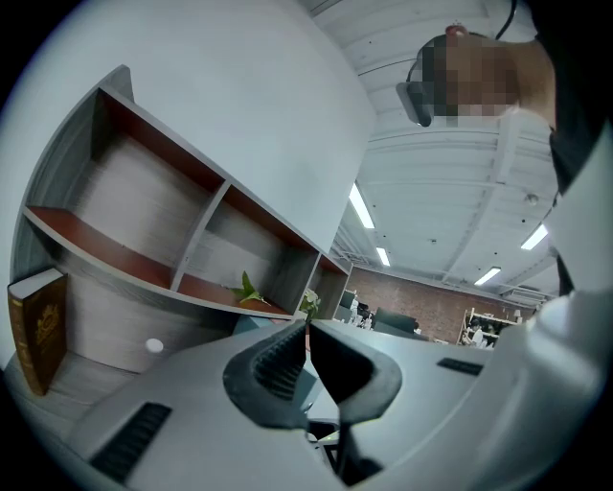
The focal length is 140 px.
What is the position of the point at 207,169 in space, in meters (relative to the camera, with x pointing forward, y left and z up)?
(0.199, 0.167, 0.134)

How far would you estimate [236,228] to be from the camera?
0.365 metres

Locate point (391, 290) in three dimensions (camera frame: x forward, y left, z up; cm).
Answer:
(445.1, -296.2, -145.0)

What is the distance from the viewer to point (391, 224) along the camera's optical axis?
270.1 centimetres

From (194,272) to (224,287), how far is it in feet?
0.285

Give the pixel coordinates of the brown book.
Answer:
[38, 326]

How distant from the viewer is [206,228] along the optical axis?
308 millimetres

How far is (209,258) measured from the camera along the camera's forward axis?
0.323 m

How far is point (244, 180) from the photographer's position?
0.363 meters

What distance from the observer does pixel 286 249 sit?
50.6 cm

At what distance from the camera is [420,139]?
106.4 centimetres

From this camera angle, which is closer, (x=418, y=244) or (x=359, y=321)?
(x=359, y=321)

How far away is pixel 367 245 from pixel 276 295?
13.419 ft

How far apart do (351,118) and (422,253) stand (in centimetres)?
363.1

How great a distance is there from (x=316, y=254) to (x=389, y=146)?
1796 millimetres

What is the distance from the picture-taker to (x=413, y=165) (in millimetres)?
1390

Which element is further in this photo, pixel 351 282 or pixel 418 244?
pixel 351 282
